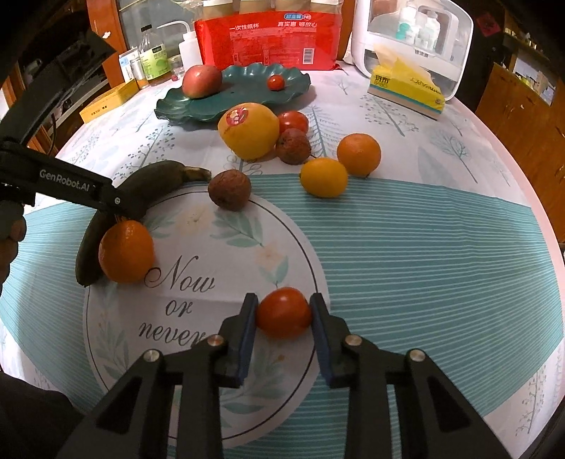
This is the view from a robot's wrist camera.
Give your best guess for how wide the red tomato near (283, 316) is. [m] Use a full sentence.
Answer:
The red tomato near (283, 316) is roughly 0.03 meters across.
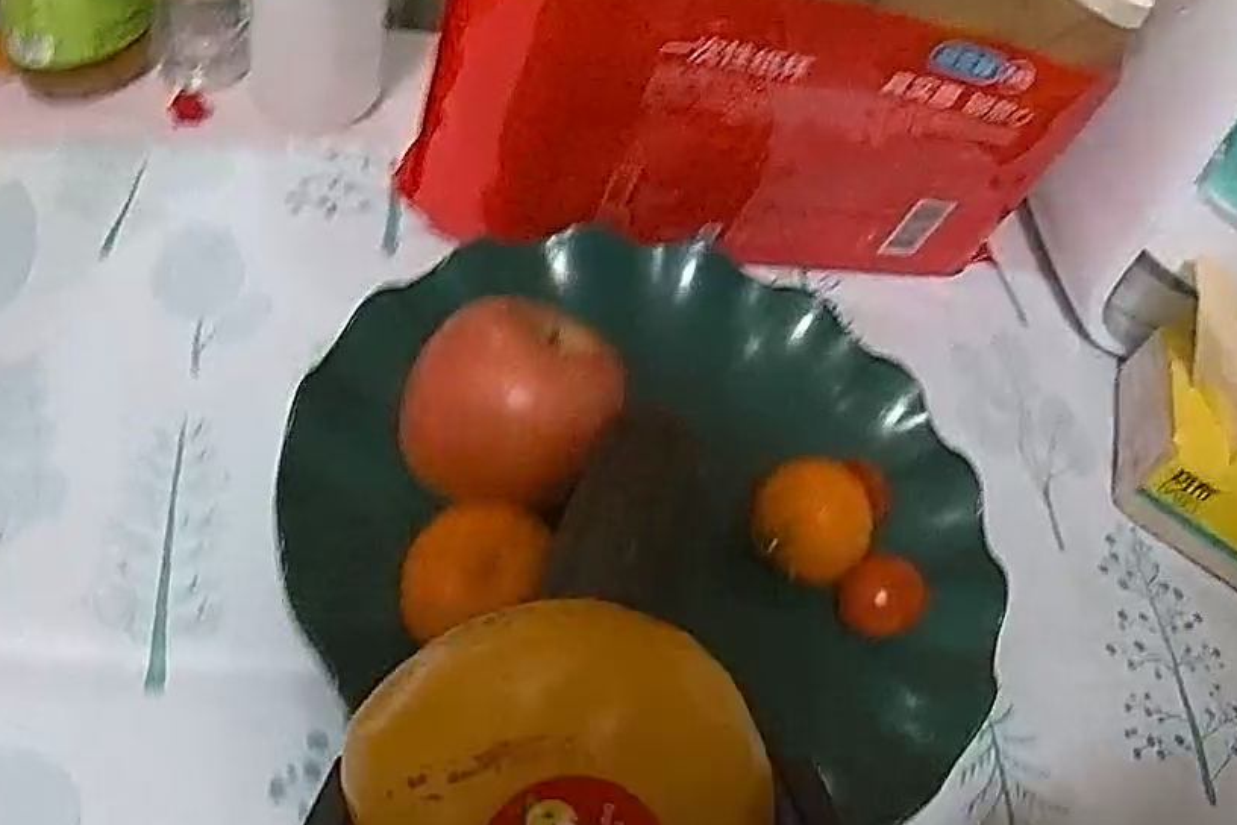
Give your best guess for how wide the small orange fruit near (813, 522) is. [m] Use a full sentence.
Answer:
The small orange fruit near (813, 522) is roughly 0.04 meters across.
